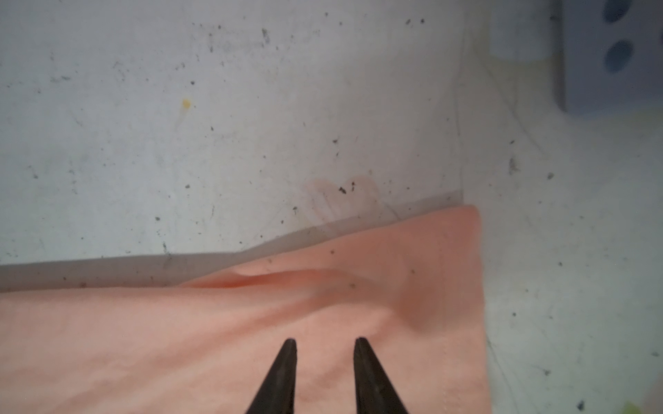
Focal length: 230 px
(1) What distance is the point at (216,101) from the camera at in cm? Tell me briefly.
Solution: Its depth is about 10.9cm.
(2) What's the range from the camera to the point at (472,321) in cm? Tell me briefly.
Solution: I'd estimate 11.7cm.
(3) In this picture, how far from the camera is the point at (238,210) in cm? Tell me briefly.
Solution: About 11.6cm.
